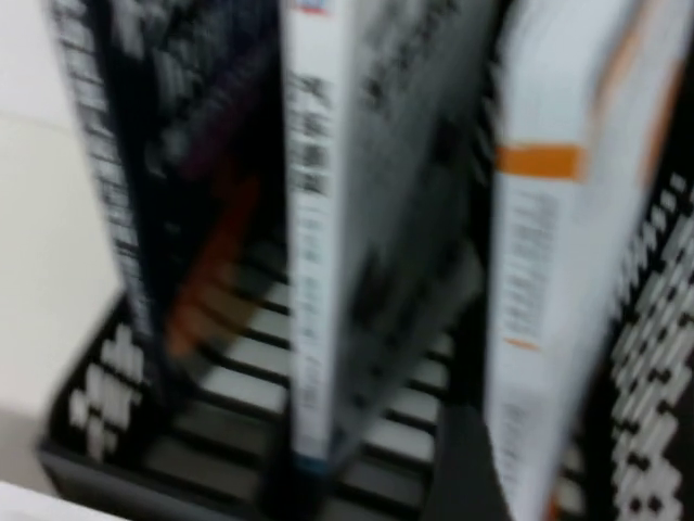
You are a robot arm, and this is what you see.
What is the depth value of the spot at pixel (x=150, y=505)? Report lengths in cm.
26.1 centimetres
Which one is deeper in the image, the spot at pixel (x=33, y=70) or the spot at pixel (x=332, y=137)?
The spot at pixel (x=33, y=70)
Between the spot at pixel (x=20, y=123) and the spot at pixel (x=15, y=469), what's closest to the camera?
The spot at pixel (x=15, y=469)
Which is at less depth: the spot at pixel (x=465, y=473) or the spot at pixel (x=59, y=330)?
The spot at pixel (x=465, y=473)
